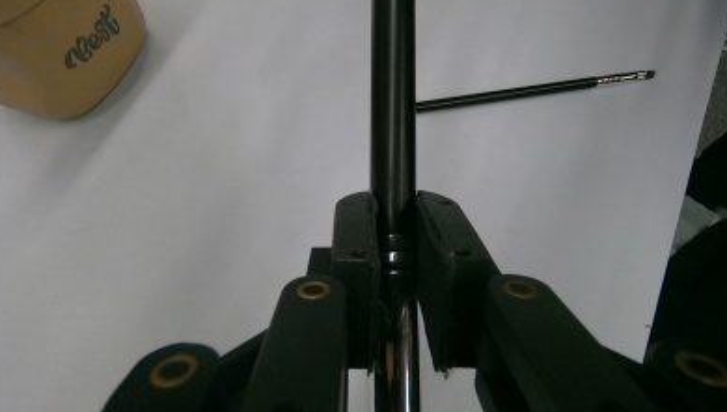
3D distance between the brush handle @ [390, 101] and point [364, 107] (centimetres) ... 12.8
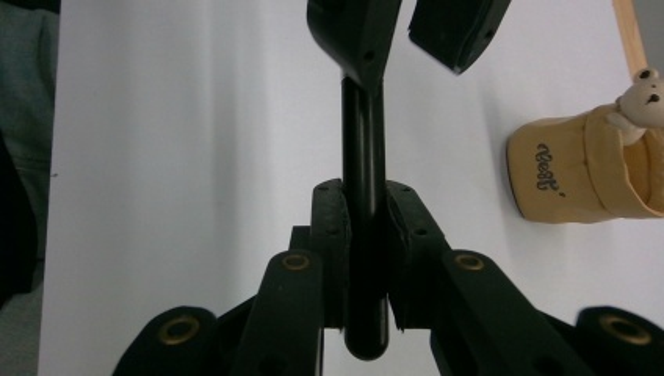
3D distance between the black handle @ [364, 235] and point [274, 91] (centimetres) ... 13.9
